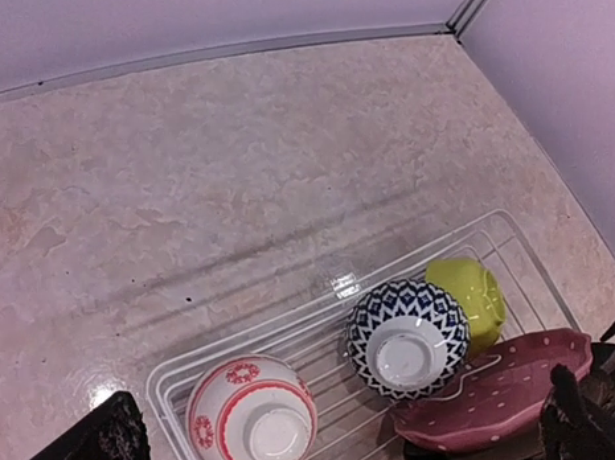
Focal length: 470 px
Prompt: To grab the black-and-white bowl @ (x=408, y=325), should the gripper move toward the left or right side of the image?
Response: right

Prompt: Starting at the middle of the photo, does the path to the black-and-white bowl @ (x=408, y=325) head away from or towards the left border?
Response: away from

